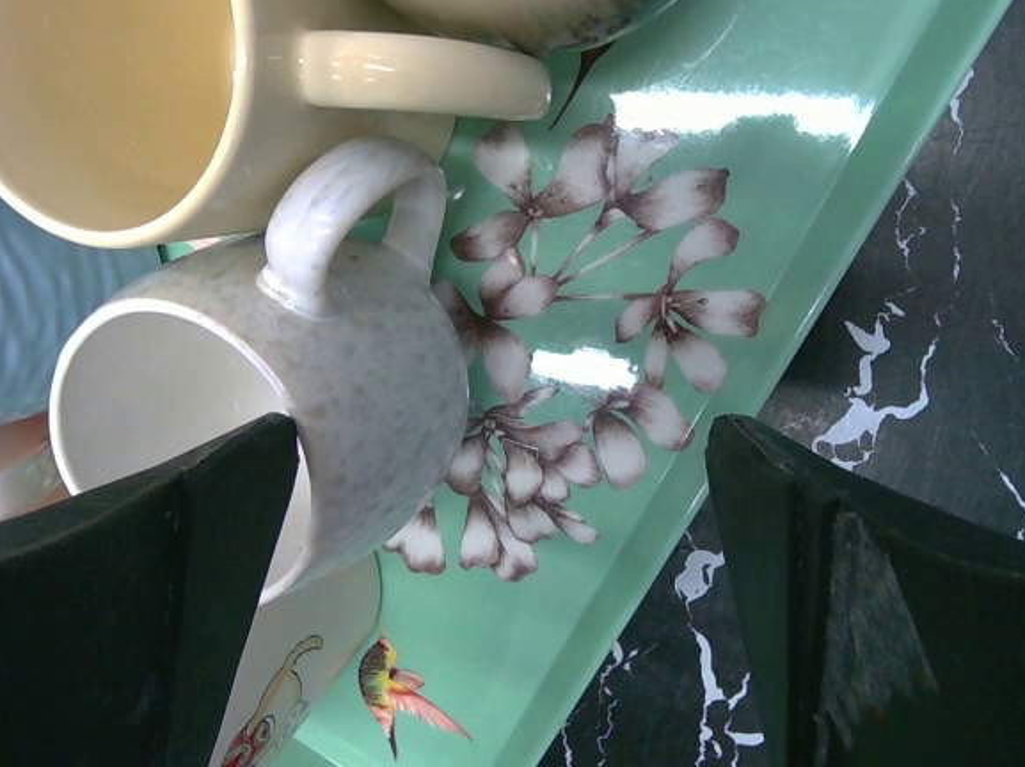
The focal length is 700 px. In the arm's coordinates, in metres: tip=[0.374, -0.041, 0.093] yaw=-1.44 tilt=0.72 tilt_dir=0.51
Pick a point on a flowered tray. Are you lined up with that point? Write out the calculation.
Flowered tray: pixel (651, 242)
Going straight down, the gripper lands at: (581, 351)
Gap right in the image ~ 0.021 m
Gap up in the image ~ 0.035 m
Image right, in the arm's axes = (cos(yaw), sin(yaw)) = (cos(-1.44), sin(-1.44)) = (0.130, -0.991)
Image up, in the arm's axes = (-sin(yaw), cos(yaw)) = (0.991, 0.130)
Move = gap right * image right + gap up * image up = 0.021 * (0.130, -0.991) + 0.035 * (0.991, 0.130) = (0.037, -0.016) m
Goal = tip + move = (0.374, -0.041) + (0.037, -0.016) = (0.411, -0.057) m
Length of the move = sqrt(0.037**2 + (-0.016)**2) = 0.040 m
Lined up (within 0.02 m)? 0.040 >= 0.02, so no
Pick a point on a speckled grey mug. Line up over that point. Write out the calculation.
Speckled grey mug: pixel (311, 324)
Going straight down, the gripper lands at: (581, 351)
Gap right in the image ~ -0.044 m
Gap up in the image ~ 0.020 m
Image right, in the arm's axes = (cos(yaw), sin(yaw)) = (cos(-1.44), sin(-1.44)) = (0.130, -0.991)
Image up, in the arm's axes = (-sin(yaw), cos(yaw)) = (0.991, 0.130)
Move = gap right * image right + gap up * image up = -0.044 * (0.130, -0.991) + 0.020 * (0.991, 0.130) = (0.014, 0.046) m
Goal = tip + move = (0.374, -0.041) + (0.014, 0.046) = (0.388, 0.005) m
Length of the move = sqrt(0.014**2 + 0.046**2) = 0.048 m
Lined up before the move (within 0.02 m)? 0.048 >= 0.02, so no
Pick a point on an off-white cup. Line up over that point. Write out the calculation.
Off-white cup: pixel (169, 61)
Going straight down, the gripper lands at: (581, 351)
Gap right in the image ~ -0.111 m
Gap up in the image ~ 0.084 m
Image right, in the arm's axes = (cos(yaw), sin(yaw)) = (cos(-1.44), sin(-1.44)) = (0.130, -0.991)
Image up, in the arm's axes = (-sin(yaw), cos(yaw)) = (0.991, 0.130)
Move = gap right * image right + gap up * image up = -0.111 * (0.130, -0.991) + 0.084 * (0.991, 0.130) = (0.069, 0.121) m
Goal = tip + move = (0.374, -0.041) + (0.069, 0.121) = (0.443, 0.080) m
Length of the move = sqrt(0.069**2 + 0.121**2) = 0.139 m
Lined up before the move (within 0.02 m)? 0.139 >= 0.02, so no
